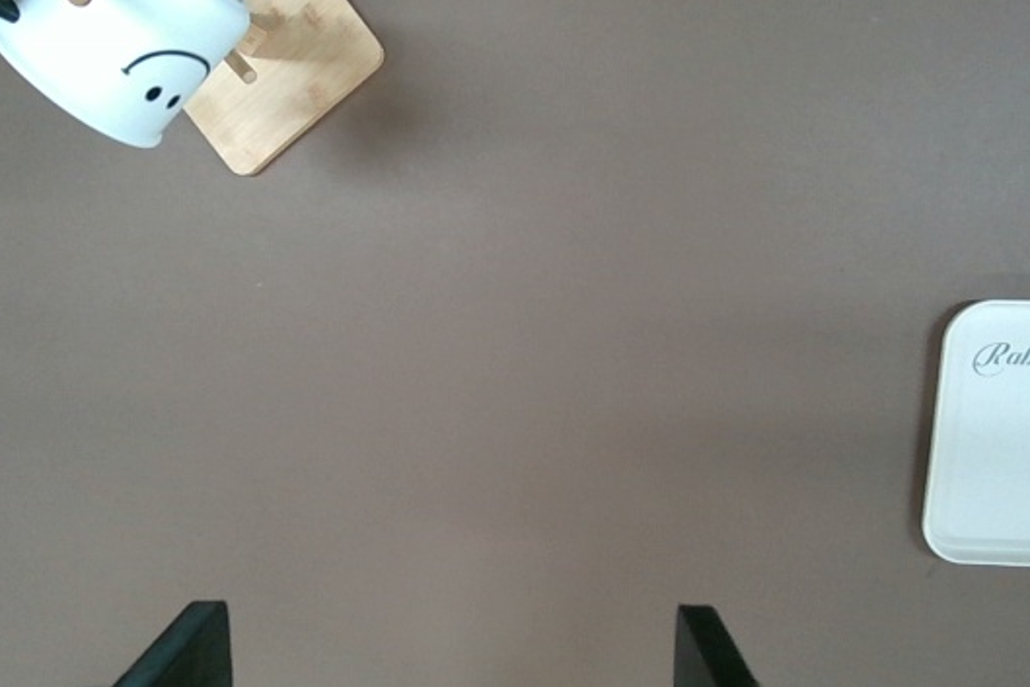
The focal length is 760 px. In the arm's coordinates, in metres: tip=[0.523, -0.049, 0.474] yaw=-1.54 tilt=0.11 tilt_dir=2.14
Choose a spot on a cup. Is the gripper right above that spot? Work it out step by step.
Cup: pixel (125, 59)
Going straight down, the gripper lands at: (543, 351)
Gap right in the picture ≈ -0.169 m
Gap up in the picture ≈ 0.171 m
Picture right, in the arm's axes = (cos(yaw), sin(yaw)) = (cos(-1.54), sin(-1.54)) = (0.031, -1.000)
Picture up, in the arm's axes = (-sin(yaw), cos(yaw)) = (1.000, 0.031)
Move = gap right × picture right + gap up × picture up = -0.169 × (0.031, -1.000) + 0.171 × (1.000, 0.031) = (0.166, 0.174) m
Target = tip + move = (0.523, -0.049) + (0.166, 0.174) = (0.689, 0.125) m
Distance to move = √(0.166² + 0.174²) = 0.240 m
Lined up (within 0.02 m)? 0.240 ≥ 0.02, so no
